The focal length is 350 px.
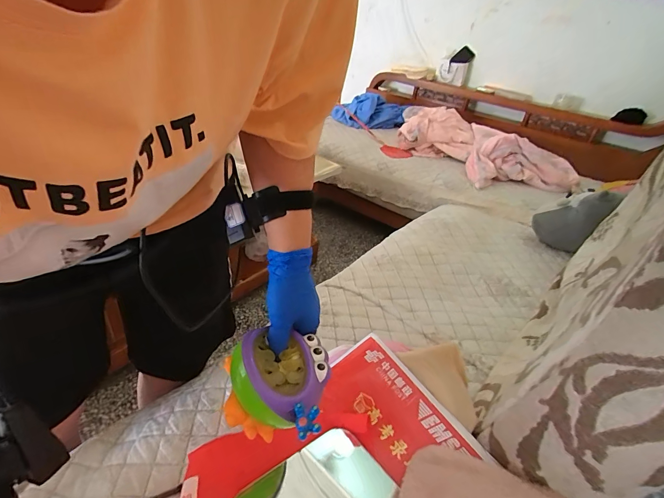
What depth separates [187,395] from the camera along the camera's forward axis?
539mm

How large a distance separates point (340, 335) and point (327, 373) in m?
0.30

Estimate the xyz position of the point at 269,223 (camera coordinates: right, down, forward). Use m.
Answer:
(-0.071, -0.029, 0.404)

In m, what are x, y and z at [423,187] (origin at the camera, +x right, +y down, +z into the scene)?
(0.361, -0.241, 1.383)

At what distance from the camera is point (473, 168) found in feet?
4.57

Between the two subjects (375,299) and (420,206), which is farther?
(420,206)

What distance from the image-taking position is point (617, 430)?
318 mm

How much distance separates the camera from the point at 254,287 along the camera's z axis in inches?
51.94

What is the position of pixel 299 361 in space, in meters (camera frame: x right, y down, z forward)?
(-0.036, 0.125, 0.390)

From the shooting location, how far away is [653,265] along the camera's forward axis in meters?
0.30

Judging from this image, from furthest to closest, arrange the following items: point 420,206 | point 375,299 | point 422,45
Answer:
point 422,45 > point 420,206 > point 375,299

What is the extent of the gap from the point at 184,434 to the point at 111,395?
0.59 m

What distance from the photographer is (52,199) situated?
0.18 metres

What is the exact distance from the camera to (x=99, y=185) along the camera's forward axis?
18.9cm

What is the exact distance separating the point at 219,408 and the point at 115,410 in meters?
0.57

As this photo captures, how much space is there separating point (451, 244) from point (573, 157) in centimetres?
110.3

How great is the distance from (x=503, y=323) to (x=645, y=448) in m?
0.47

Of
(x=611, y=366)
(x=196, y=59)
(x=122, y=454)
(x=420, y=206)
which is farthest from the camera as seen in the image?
(x=420, y=206)

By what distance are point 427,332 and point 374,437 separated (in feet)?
0.96

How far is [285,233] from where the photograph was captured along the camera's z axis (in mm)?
397

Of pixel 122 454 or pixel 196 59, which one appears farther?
pixel 122 454

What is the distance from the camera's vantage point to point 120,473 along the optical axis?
442 millimetres

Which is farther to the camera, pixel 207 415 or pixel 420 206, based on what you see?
pixel 420 206
